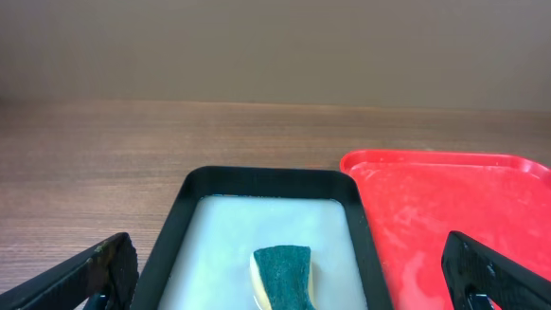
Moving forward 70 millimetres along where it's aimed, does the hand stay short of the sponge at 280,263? Yes
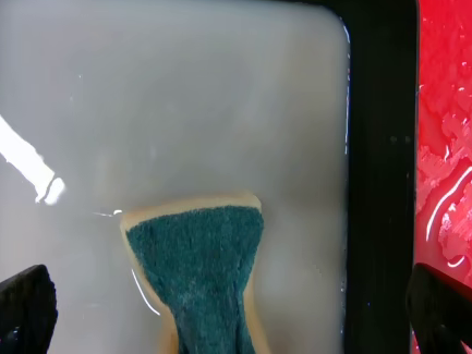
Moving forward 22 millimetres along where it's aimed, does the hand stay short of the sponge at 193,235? Yes
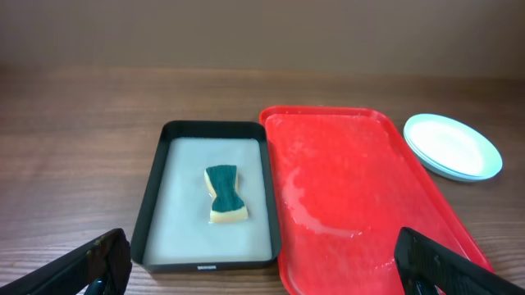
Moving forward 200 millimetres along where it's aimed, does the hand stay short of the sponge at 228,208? Yes
